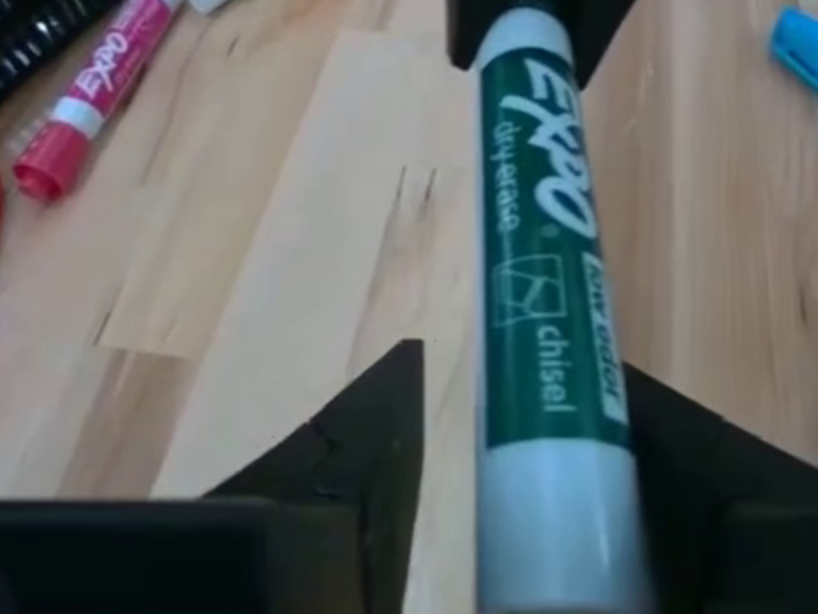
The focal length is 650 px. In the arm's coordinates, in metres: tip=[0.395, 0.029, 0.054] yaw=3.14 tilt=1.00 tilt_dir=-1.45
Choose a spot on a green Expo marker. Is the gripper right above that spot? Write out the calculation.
Green Expo marker: pixel (551, 275)
Where the gripper would land: (498, 372)
Error right in the picture ≈ 0.011 m
Error up in the picture ≈ -0.006 m, after correcting for the viewing angle (in raw pixels, the point is above the landing spot)
Picture right, in the arm's axes = (cos(yaw), sin(yaw)) = (cos(3.14), sin(3.14)) = (-1.000, 0.002)
Picture up, in the arm's axes = (-sin(yaw), cos(yaw)) = (-0.002, -1.000)
Move = error right × picture right + error up × picture up = 0.011 × (-1.000, 0.002) + (-0.006) × (-0.002, -1.000) = (-0.011, 0.006) m
Goal = tip + move = (0.395, 0.029) + (-0.011, 0.006) = (0.384, 0.035) m
Length of the move = √((-0.011)² + 0.006²) = 0.013 m
Lined up (within 0.02 m)? 0.013 < 0.02, so yes
